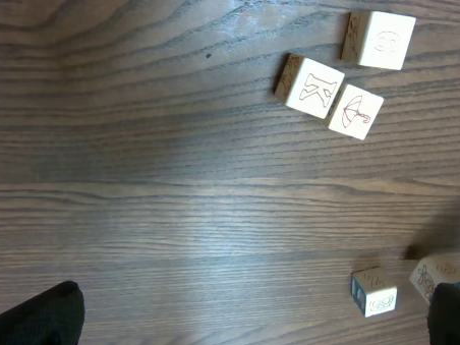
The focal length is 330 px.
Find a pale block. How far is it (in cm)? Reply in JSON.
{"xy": [307, 88], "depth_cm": 20.0}
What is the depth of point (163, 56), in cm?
20.4
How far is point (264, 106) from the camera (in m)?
0.231
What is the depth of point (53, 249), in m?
0.247
